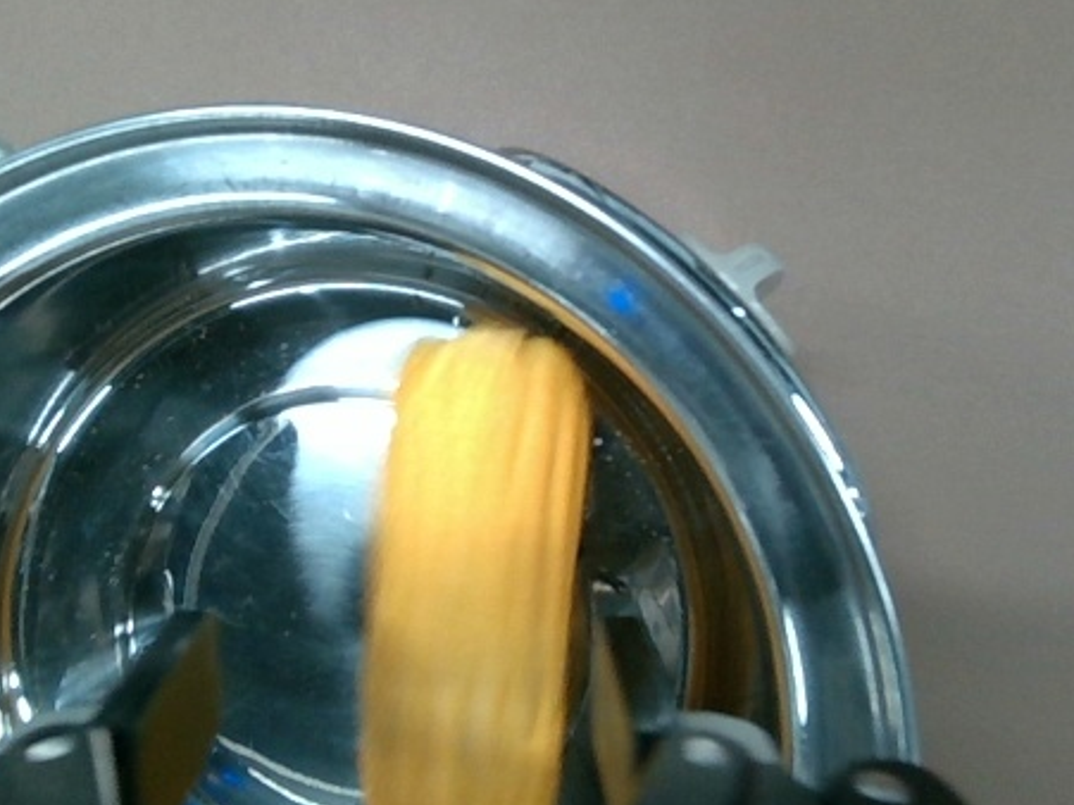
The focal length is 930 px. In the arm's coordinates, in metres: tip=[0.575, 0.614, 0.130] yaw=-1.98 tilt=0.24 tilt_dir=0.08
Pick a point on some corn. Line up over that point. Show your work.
Corn: at (472, 582)
Going straight down, the gripper lands at: (415, 653)
Error right in the picture ≈ 0.011 m
Error up in the picture ≈ 0.013 m
Picture right, in the arm's axes = (cos(yaw), sin(yaw)) = (cos(-1.98), sin(-1.98)) = (-0.398, -0.917)
Picture up, in the arm's axes = (-sin(yaw), cos(yaw)) = (0.917, -0.398)
Move = error right × picture right + error up × picture up = 0.011 × (-0.398, -0.917) + 0.013 × (0.917, -0.398) = (0.008, -0.015) m
Goal = tip + move = (0.575, 0.614) + (0.008, -0.015) = (0.583, 0.599) m
Distance to move = √(0.008² + (-0.015)²) = 0.017 m
Lined up already (within 0.02 m)? 0.017 < 0.02, so yes
